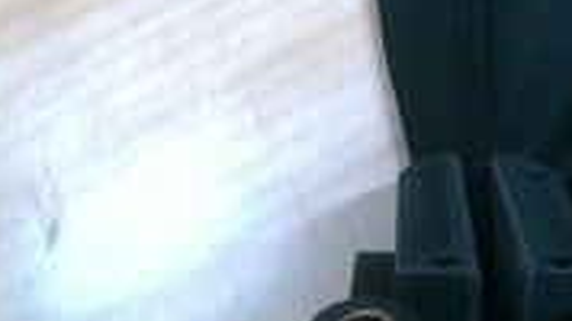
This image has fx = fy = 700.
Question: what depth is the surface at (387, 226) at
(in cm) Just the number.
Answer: 11.6

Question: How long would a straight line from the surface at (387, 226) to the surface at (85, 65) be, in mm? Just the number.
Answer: 63

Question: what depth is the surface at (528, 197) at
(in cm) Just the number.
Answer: 8.5

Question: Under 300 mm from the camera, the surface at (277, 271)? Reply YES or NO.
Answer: YES

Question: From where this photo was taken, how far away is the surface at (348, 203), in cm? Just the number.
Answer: 11.8

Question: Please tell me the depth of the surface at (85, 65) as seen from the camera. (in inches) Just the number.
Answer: 5.3

